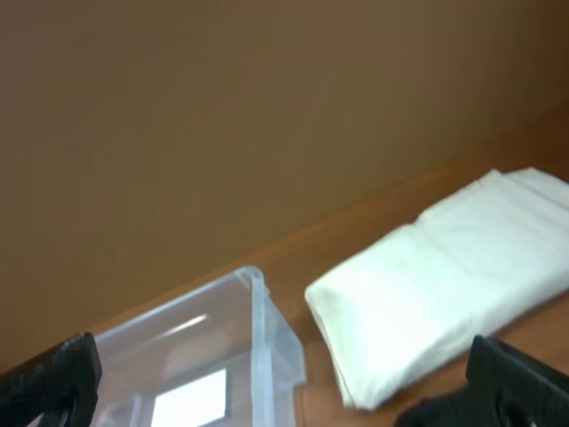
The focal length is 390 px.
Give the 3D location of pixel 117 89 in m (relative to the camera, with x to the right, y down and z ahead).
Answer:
(-0.220, -0.164, 0.510)

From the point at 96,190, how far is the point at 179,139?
0.540 feet

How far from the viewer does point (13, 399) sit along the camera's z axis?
0.066 m

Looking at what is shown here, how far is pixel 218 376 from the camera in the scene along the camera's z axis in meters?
0.533

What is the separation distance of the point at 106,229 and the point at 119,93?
9.67 inches

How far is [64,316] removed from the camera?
2.564 feet

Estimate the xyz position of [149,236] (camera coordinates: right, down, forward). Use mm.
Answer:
(-231, 40, 666)

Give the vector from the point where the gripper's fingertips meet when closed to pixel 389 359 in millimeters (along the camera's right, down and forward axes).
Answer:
(105, 115, 295)

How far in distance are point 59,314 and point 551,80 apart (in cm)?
95.6

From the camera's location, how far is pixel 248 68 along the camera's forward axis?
1.648 feet

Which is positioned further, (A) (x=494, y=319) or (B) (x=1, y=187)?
(B) (x=1, y=187)

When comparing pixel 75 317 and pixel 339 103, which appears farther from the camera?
pixel 75 317

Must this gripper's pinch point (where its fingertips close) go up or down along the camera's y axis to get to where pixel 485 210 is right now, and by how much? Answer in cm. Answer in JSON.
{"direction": "up", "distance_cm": 3.8}

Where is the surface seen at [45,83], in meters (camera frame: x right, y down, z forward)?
(-0.309, -0.168, 0.501)

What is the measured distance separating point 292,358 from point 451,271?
213mm

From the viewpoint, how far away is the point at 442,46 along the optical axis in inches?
19.77

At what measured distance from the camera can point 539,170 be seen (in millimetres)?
507

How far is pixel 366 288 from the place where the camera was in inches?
17.98

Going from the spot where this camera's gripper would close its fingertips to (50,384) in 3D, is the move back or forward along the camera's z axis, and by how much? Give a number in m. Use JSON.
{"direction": "back", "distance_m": 0.020}

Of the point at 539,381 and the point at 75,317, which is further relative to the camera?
the point at 75,317

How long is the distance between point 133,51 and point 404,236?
0.417 metres

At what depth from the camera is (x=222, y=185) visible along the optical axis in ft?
2.005

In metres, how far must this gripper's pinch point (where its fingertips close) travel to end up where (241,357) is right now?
0.474

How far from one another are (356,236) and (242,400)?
0.927 feet

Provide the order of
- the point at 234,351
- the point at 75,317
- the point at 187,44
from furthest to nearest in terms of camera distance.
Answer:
1. the point at 75,317
2. the point at 234,351
3. the point at 187,44

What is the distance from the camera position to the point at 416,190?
1.968 feet

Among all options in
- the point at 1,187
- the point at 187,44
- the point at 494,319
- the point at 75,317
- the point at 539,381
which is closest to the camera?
the point at 539,381
